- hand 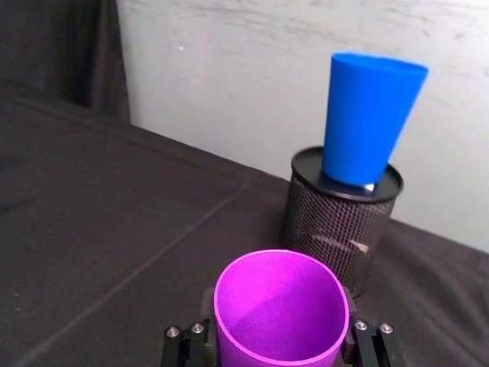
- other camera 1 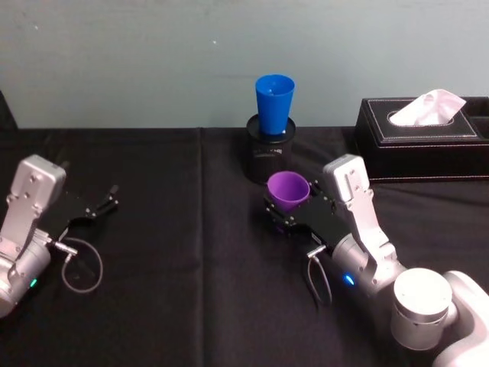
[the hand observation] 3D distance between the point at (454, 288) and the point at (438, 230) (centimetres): 37.2
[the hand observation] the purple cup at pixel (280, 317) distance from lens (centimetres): 16.7
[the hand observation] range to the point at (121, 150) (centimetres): 47.5
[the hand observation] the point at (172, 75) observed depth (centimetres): 84.6
